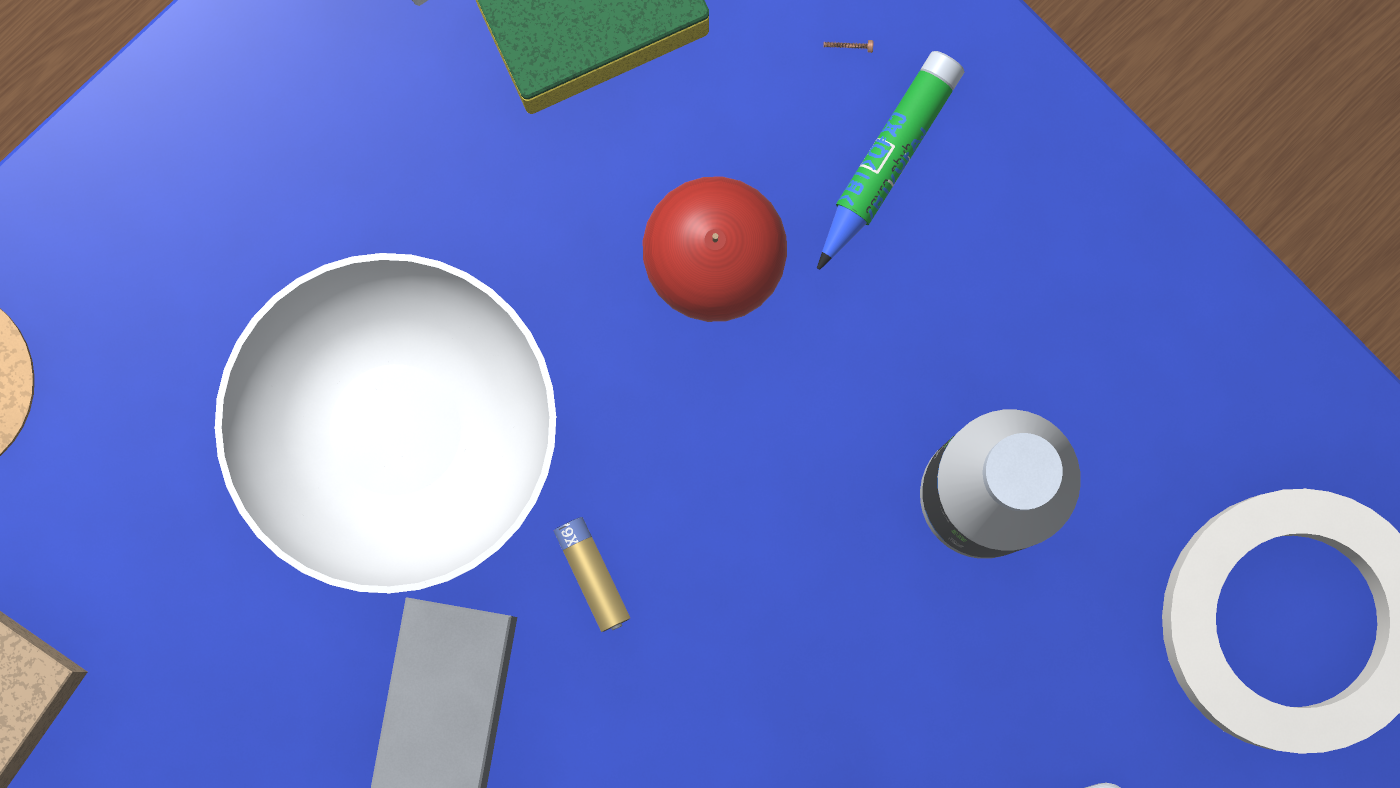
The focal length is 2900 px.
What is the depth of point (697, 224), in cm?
124.5
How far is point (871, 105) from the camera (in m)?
1.31
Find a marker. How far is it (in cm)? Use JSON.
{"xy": [892, 151], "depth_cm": 128.9}
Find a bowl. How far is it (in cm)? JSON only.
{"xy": [385, 423], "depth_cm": 129.1}
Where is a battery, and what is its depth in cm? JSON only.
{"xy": [592, 574], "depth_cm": 127.5}
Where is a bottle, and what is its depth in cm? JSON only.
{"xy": [1000, 485], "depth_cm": 113.2}
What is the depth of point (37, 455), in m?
1.29
